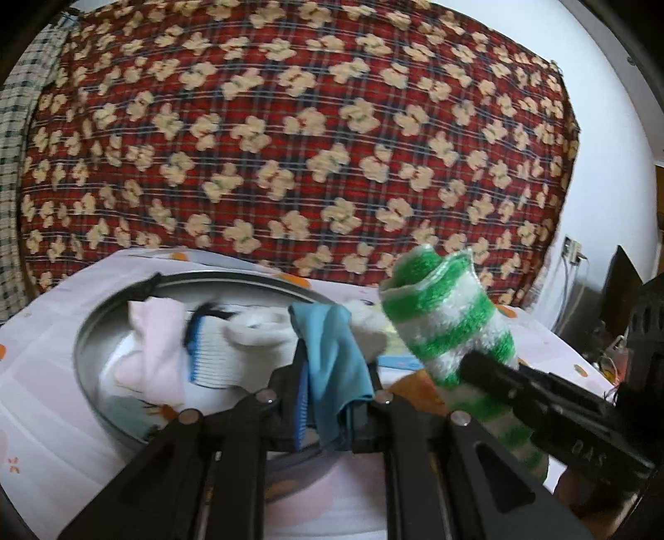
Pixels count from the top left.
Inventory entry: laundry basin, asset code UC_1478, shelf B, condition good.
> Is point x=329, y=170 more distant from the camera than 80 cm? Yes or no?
no
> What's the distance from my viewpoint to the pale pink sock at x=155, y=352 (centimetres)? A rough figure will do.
18
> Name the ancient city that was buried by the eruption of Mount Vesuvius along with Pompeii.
Herculaneum
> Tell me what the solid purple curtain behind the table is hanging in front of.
The fabric isn't solid purple; it's red plaid with cream flowers, in front of a white wall.
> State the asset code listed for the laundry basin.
The asset code listed for the laundry basin is UC_1478.
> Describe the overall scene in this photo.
A dark mechanical gripper is working over a table covered with a pale patterned cloth, where a round metal basin holds several soft fabric items. A blue cloth item hangs at the gripper in the middle, and a striped fuzzy item is held up to the right. Behind the table is a large patterned fabric hanging in front of a white wall.
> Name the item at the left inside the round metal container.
A pale pink sock or similar cloth item
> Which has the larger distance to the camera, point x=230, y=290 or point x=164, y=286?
point x=230, y=290
